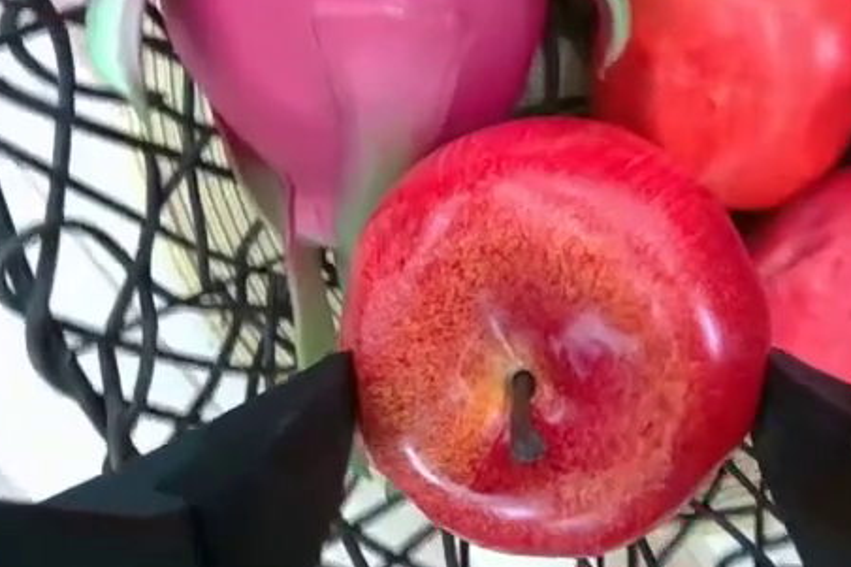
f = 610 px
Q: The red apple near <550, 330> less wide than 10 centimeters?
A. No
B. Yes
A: B. Yes
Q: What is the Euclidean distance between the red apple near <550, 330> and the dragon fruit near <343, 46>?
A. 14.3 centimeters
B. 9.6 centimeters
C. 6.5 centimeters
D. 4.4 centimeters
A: C. 6.5 centimeters
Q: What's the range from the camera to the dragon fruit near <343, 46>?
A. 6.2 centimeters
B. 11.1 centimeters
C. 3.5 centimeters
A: B. 11.1 centimeters
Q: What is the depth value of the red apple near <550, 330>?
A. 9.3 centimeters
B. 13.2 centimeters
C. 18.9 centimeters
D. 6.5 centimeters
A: A. 9.3 centimeters
